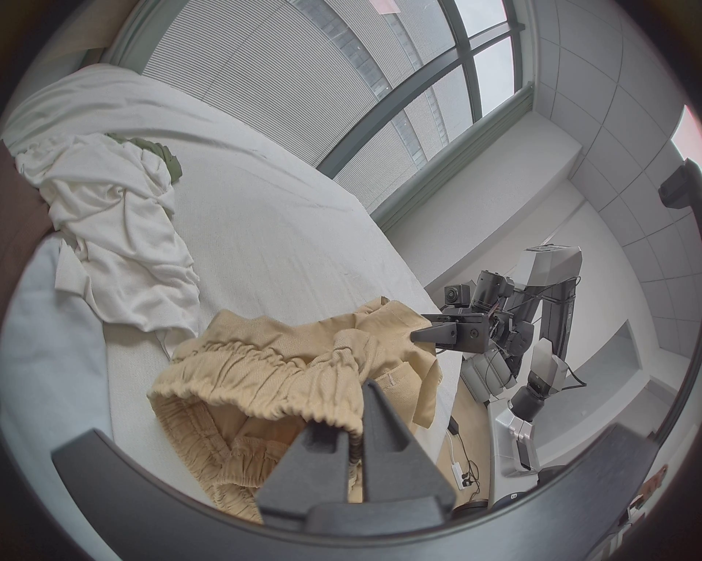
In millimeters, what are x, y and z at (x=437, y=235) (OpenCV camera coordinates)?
(948, -503, 1929)

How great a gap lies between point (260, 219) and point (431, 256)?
1.949 metres

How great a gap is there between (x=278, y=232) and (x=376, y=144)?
1381 mm

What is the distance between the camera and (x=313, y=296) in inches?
12.67

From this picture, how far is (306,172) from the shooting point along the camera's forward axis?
870 millimetres

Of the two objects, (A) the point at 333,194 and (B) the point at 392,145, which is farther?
(B) the point at 392,145

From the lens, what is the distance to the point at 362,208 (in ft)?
4.641

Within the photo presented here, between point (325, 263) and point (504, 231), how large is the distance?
2.649m

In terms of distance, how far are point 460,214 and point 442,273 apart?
68.0 cm

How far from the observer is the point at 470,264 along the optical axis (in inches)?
91.36

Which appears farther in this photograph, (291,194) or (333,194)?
(333,194)

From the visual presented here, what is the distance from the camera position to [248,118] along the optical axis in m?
0.788

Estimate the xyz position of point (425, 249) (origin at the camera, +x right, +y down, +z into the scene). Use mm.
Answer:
(825, -351, 1995)

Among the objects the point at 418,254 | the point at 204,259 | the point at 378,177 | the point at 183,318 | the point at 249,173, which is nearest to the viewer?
the point at 183,318

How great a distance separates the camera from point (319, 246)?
0.450 meters

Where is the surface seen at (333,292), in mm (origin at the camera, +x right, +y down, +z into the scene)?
(-33, 22, 377)

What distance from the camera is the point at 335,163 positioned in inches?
49.97

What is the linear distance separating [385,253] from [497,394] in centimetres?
231.7

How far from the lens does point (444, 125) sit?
132.6 centimetres

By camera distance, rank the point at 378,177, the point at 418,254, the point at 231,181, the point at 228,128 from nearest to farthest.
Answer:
the point at 231,181 < the point at 228,128 < the point at 378,177 < the point at 418,254

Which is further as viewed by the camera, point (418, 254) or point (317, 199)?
point (418, 254)

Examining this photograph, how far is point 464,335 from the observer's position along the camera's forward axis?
0.212 meters

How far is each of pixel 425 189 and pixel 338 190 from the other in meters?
1.156
